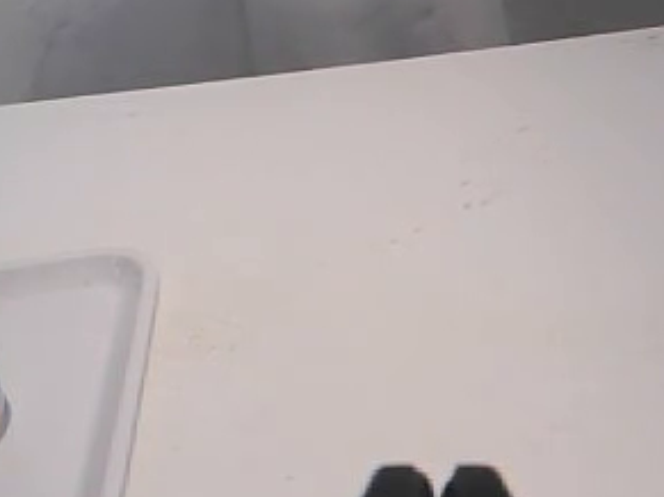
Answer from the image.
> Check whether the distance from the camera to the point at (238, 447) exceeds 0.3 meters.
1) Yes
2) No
1
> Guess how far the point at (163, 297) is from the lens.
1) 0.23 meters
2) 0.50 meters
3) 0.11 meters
2
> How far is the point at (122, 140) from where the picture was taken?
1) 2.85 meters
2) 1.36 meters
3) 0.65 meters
3
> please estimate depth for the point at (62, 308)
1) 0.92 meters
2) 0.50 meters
2
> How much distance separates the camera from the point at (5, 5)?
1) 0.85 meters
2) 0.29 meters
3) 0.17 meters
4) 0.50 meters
1
